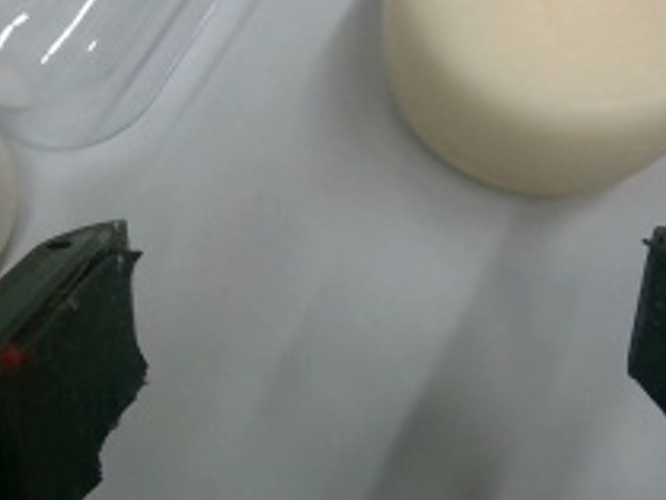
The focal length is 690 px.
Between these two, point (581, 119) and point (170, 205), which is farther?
point (170, 205)

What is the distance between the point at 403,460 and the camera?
0.439 ft

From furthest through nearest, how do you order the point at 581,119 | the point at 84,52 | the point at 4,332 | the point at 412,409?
the point at 84,52 > the point at 412,409 > the point at 581,119 > the point at 4,332

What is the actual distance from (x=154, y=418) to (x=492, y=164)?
8.2 centimetres

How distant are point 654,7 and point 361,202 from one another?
0.211 feet

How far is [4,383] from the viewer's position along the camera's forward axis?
6.3cm

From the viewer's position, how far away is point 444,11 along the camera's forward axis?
0.376 ft

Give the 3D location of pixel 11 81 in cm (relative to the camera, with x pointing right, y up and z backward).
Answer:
(-7.3, 3.8, -15.5)

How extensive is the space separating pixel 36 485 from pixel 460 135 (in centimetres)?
8.8

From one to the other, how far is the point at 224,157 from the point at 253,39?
2.9cm

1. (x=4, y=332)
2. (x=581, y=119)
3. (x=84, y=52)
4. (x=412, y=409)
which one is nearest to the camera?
(x=4, y=332)

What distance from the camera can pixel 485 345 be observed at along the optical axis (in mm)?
138

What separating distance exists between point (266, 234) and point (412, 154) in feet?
0.12

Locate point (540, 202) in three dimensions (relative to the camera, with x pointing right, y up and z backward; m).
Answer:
(0.043, 0.010, -0.145)

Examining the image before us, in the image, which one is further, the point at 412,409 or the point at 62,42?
the point at 62,42

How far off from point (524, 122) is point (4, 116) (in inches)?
4.43

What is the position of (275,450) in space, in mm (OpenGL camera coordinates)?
(-11, -39, -135)

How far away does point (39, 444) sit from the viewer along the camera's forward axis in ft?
0.22

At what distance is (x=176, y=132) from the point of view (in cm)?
15.1

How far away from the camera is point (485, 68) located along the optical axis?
112 millimetres

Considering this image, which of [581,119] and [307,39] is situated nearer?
[581,119]

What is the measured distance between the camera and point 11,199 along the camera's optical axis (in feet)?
0.45

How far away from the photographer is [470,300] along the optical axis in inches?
5.53
